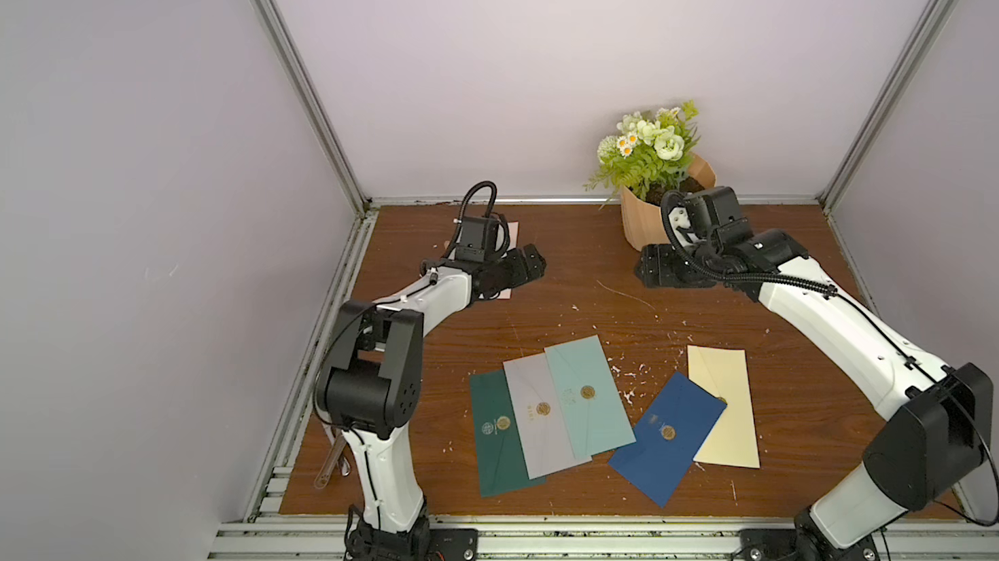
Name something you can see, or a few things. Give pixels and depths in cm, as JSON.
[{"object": "mint green envelope", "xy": [594, 396], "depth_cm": 91.1}, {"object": "aluminium rail frame front", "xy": [613, 548], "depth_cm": 76.2}, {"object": "grey envelope", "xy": [550, 439], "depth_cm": 86.3}, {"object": "artificial green flower plant", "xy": [656, 170], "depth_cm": 89.1}, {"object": "dark green envelope", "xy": [503, 468], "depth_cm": 83.7}, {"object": "cream yellow envelope", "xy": [734, 440], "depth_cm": 85.8}]
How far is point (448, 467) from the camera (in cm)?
84.1
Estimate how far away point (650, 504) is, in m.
0.79
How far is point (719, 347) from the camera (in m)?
0.98
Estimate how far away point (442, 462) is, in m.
0.85
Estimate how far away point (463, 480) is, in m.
0.83
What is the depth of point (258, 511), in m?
0.82
